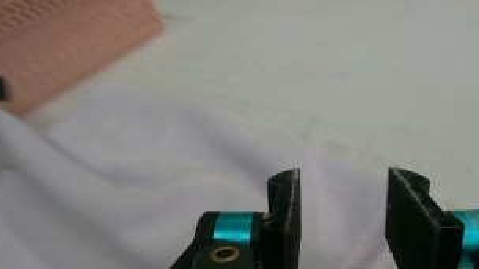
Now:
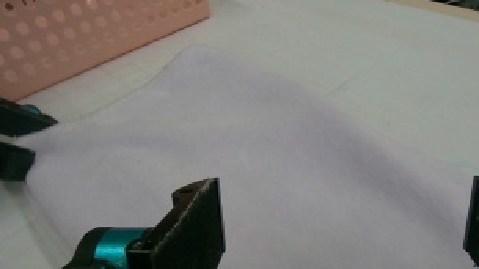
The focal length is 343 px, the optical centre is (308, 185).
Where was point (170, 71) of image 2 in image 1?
[137, 70]
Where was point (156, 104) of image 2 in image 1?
[131, 91]
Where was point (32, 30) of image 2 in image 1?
[31, 57]
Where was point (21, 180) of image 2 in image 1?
moved
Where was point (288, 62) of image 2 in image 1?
[222, 44]
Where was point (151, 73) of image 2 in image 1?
[124, 74]
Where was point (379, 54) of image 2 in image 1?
[287, 25]
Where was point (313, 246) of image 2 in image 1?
[244, 135]
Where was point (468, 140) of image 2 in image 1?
[345, 60]
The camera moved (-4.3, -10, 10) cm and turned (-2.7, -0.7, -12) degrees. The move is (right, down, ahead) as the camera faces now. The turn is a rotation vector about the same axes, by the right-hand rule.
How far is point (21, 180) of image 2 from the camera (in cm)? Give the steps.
In image 1: it moved, so can't triangulate
Depth: about 22.8 cm
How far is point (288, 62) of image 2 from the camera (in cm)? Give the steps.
In image 1: (222, 44)
Lens distortion: small
Corrected for the turn = (222, 44) rotated by (2.7, 0.7, 12) degrees = (258, 10)
Shift in y = 10 - 62 = -52 px
Pixels from centre = 10 - 185 = -175 px
Depth = (focal length * move down - pixels from centre * move ahead) / shift = (343 * (-10) - (-175) * 10) / (-52) = (-3430 - (-1750)) / (-52) = -1680 / (-52) = 32.3 cm
